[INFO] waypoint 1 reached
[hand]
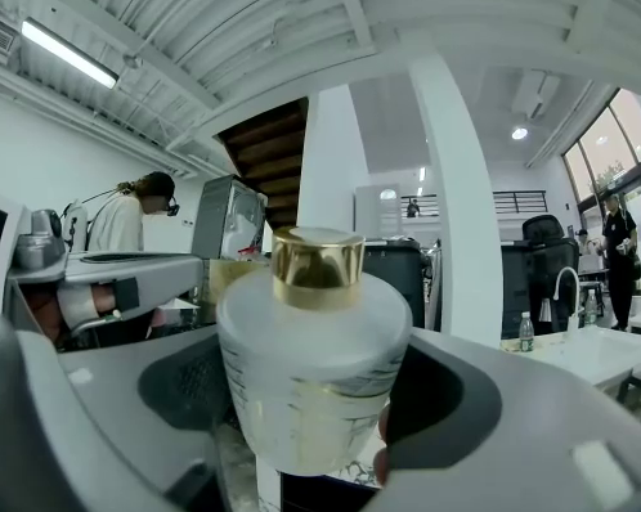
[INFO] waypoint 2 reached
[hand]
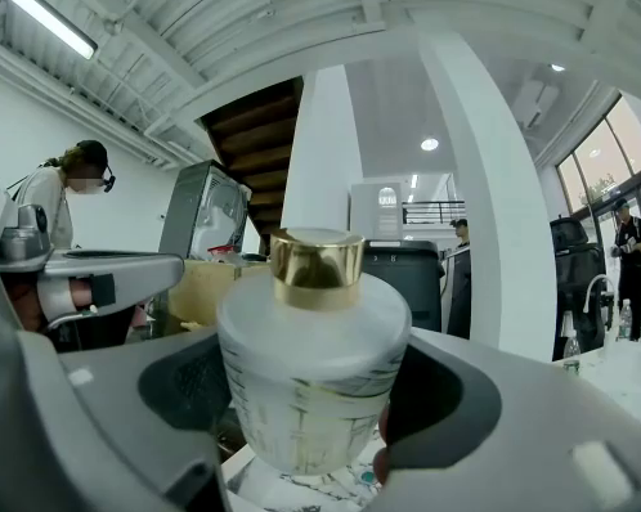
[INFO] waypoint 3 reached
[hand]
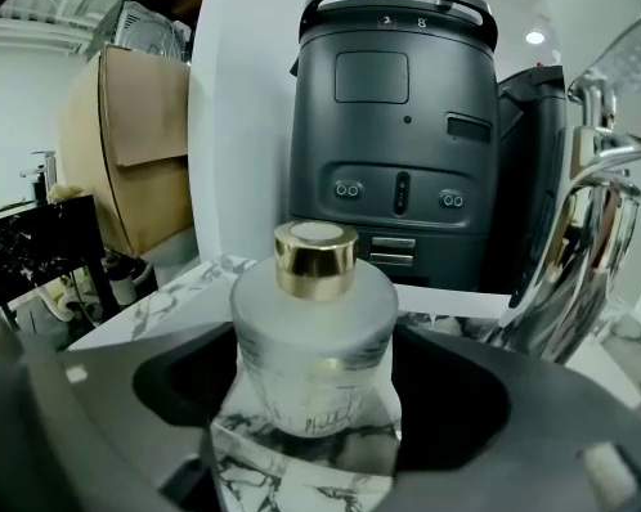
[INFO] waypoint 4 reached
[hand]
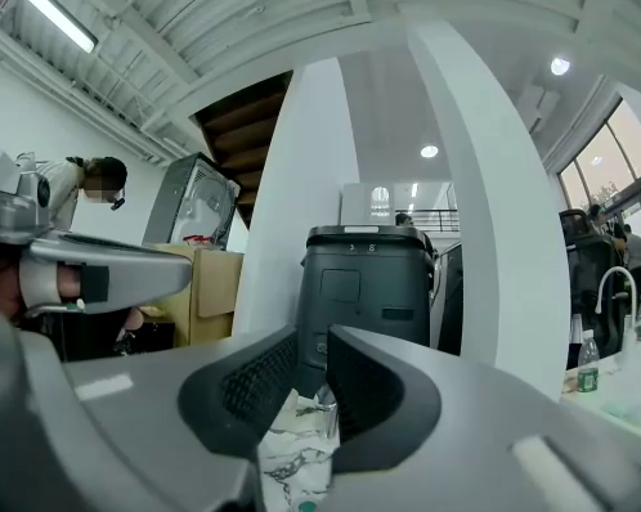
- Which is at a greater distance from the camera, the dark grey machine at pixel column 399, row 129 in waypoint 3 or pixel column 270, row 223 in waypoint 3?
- Pixel column 270, row 223 in waypoint 3
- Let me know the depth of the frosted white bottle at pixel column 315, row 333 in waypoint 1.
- Approx. 0.2 ft
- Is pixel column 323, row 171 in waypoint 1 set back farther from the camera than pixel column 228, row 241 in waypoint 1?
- No
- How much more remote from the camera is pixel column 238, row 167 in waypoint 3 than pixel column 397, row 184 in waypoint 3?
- Approx. 0.3 ft
